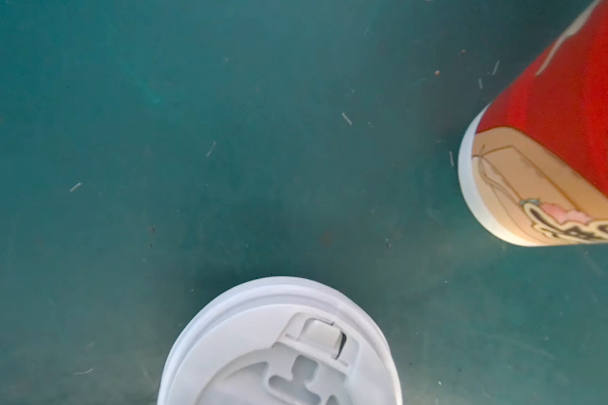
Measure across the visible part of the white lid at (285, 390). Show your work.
Physical span ~ 8.2 cm
Edges: (159, 390), (401, 390)
Apparent span = 401 - 159 = 242 px
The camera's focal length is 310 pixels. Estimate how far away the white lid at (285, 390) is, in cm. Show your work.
Distance from the camera = focal length * physical span / apparent span = 310 * 8.2 / 242 = 10.5 cm
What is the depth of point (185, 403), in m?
0.105
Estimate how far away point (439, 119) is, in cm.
12.9
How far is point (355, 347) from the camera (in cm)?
10.7
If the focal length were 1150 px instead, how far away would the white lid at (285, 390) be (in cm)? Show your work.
Distance from the camera = focal length * physical span / apparent span = 1150 * 8.2 / 242 = 39.0 cm
